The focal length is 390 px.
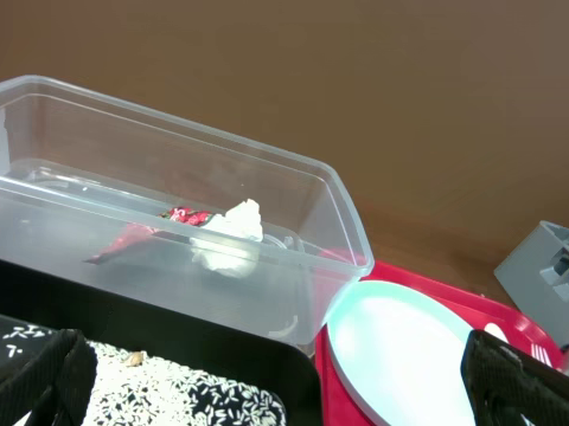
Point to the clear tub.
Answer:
(138,201)

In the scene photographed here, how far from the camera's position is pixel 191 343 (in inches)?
10.47

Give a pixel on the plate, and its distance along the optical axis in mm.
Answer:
[409,356], 362 mm

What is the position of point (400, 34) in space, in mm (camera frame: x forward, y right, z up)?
(527, 159, 245)

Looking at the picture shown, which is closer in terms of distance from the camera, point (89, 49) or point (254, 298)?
point (254, 298)

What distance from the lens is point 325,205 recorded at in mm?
393

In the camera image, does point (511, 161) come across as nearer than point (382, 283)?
No

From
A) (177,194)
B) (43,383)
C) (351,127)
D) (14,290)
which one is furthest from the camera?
(351,127)

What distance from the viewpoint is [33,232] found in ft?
0.79

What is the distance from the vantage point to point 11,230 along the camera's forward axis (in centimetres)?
24.0

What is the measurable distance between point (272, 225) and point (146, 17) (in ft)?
1.08

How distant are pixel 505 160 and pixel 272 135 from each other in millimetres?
382

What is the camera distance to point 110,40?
52.0 centimetres

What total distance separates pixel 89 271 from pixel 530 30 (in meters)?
0.62

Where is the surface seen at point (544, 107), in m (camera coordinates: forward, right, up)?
(0.584, 0.396, 0.161)

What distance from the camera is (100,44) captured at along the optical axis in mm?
522

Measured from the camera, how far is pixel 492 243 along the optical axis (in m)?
0.70

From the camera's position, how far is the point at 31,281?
24.7 centimetres

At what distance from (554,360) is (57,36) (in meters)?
0.74

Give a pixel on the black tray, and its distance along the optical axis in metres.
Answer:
(115,340), 0.264 metres
